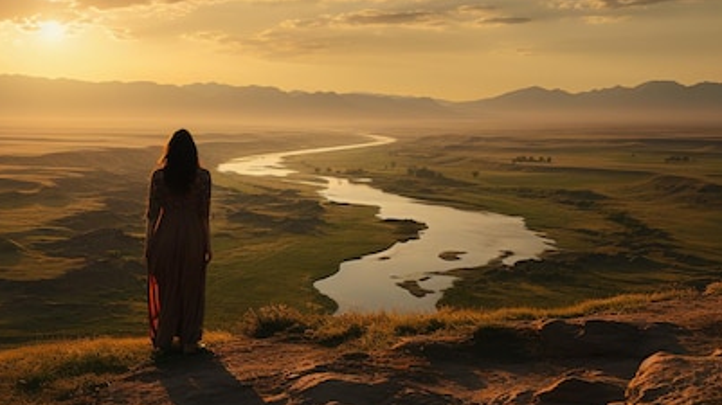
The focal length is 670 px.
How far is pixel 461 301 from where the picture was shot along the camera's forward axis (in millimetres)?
36584

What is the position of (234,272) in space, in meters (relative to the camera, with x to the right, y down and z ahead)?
(-8.30, 4.59, 43.63)

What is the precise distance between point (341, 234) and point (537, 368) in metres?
46.5

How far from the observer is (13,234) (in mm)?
51794

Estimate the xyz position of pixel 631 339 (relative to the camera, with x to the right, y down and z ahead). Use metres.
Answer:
(4.40, 2.23, 11.40)

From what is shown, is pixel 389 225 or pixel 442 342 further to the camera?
pixel 389 225

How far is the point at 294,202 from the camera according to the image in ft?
240

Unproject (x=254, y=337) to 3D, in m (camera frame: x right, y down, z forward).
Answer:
(-2.14, 2.70, 13.43)

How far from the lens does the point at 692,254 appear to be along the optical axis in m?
50.0

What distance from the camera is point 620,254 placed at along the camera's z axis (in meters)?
50.1

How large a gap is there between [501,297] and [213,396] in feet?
100.0

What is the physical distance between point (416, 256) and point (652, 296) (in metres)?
33.5

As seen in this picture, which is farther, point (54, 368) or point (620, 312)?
point (620, 312)

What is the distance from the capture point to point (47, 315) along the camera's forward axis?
112 ft

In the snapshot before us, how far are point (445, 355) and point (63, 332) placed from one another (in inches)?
1022

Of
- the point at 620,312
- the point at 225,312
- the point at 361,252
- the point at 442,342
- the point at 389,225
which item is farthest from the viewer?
the point at 389,225

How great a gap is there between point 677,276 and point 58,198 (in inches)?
2480

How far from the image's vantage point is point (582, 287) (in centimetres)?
4152

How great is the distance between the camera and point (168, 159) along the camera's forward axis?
10.5 meters

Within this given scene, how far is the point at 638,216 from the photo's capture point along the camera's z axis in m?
67.2

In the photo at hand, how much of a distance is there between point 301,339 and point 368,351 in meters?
1.89

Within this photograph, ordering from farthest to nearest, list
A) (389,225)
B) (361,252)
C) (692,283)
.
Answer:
(389,225)
(361,252)
(692,283)

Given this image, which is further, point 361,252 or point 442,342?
point 361,252
